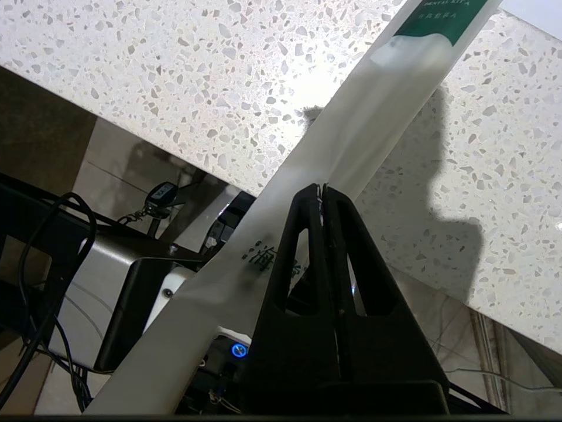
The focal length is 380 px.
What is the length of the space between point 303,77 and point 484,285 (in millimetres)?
141

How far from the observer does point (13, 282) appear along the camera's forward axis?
0.409 meters

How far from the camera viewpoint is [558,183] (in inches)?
6.95

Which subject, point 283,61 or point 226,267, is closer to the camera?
point 226,267

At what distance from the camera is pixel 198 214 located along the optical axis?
0.892 metres

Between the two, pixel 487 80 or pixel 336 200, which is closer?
pixel 336 200

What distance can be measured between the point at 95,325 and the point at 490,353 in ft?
3.564

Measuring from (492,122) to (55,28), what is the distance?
0.226 metres

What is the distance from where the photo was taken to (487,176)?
180 millimetres

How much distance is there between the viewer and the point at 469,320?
1.090 m

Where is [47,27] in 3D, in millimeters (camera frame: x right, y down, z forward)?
(-122, -96, 200)

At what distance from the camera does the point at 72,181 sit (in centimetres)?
118.0

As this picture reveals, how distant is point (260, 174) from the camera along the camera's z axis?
19.7 cm

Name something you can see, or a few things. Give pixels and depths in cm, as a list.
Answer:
- speckled cream stone worktop (502,193): 18.1 cm
- long translucent white sachet (362,135): 14.0 cm

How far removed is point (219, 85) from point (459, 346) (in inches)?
46.58

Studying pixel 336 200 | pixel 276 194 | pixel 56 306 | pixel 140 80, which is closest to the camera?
pixel 336 200

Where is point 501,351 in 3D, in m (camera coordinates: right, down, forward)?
(0.621, 0.395, 1.036)

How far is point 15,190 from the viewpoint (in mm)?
373
